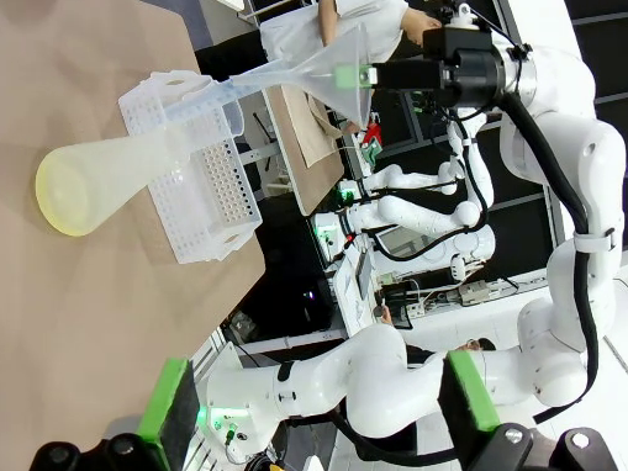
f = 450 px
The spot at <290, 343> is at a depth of 212.3 cm.
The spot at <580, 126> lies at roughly 43.5 cm from the camera.
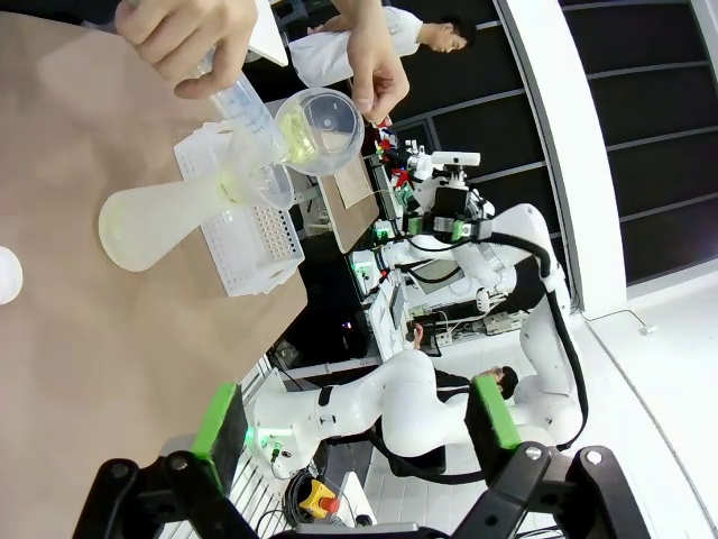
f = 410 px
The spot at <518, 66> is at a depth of 418.8 cm.
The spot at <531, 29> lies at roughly 373.6 cm from the camera.
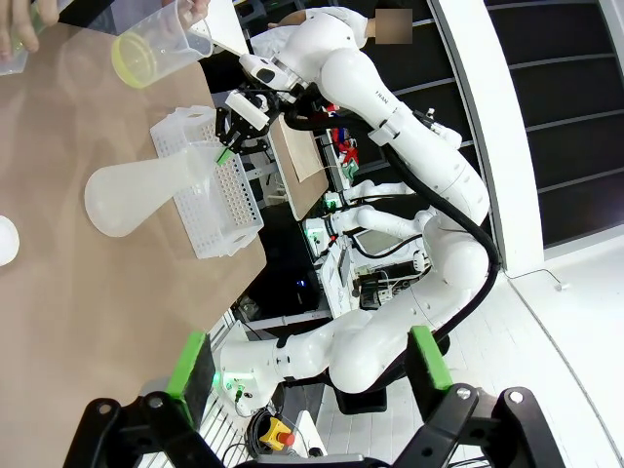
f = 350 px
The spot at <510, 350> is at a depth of 299.4 cm.
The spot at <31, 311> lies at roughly 29.3 cm from the camera.
